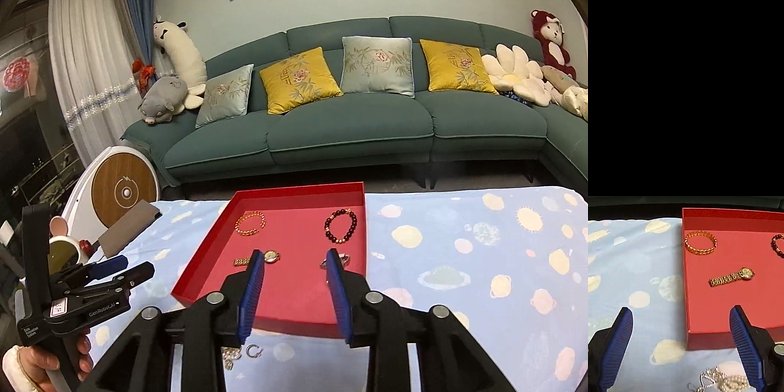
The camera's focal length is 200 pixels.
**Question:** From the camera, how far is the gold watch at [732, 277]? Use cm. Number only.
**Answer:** 29.3

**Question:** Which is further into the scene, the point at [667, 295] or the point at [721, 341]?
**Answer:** point at [667, 295]

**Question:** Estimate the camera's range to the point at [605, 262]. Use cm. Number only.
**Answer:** 30.7

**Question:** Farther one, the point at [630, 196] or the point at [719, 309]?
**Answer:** point at [630, 196]

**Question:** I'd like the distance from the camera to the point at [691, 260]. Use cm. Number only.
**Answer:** 31.9

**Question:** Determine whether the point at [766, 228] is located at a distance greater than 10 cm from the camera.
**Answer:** yes

